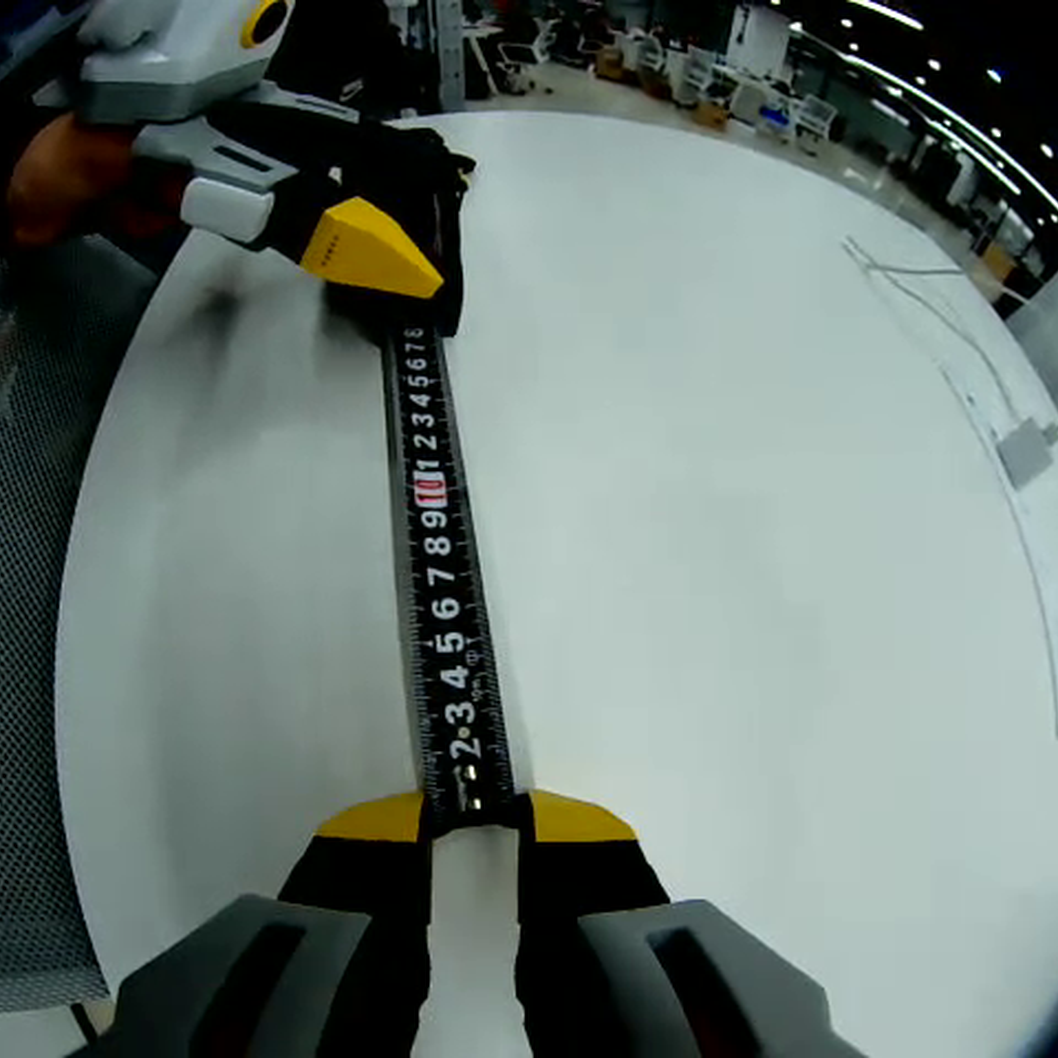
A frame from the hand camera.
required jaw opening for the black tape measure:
0.02 m
